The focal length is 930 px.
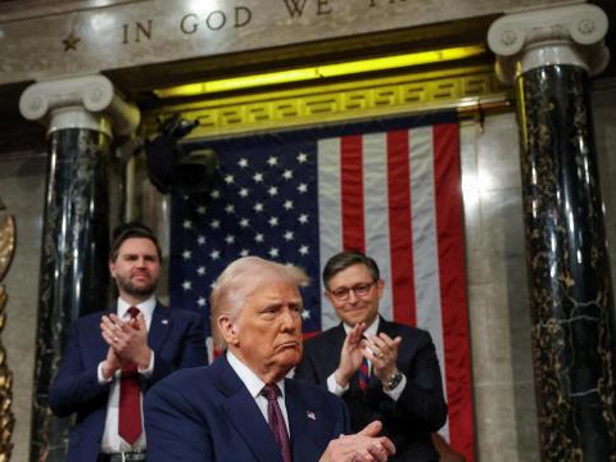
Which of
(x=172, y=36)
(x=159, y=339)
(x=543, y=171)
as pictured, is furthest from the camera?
(x=172, y=36)

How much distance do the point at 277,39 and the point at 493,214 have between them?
2.08 m

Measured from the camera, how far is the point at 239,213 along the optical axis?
24.5 feet

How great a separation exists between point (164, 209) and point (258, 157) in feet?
3.01

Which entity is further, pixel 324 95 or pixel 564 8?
pixel 324 95

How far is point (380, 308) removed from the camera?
689 centimetres

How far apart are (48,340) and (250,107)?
2600 millimetres

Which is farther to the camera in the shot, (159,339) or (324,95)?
(324,95)

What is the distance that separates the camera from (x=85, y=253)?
6674 millimetres

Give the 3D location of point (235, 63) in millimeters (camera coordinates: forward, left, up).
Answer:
(7028, 547, 1264)

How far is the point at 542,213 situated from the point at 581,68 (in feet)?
3.45

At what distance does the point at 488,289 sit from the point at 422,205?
796 millimetres

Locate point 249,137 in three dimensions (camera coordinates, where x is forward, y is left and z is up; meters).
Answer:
(7.63, 0.48, 0.76)

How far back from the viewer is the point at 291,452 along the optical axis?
2635 millimetres

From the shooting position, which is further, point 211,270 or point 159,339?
point 211,270

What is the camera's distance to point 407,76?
7.49 meters

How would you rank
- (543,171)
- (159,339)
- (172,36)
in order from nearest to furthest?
1. (159,339)
2. (543,171)
3. (172,36)

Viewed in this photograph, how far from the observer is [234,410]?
102 inches

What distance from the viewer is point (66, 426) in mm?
6397

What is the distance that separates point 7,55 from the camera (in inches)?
287

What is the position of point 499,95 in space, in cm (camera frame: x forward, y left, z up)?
(718, -148, 105)

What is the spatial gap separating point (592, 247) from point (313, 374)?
2330mm

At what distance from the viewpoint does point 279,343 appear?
2.69m
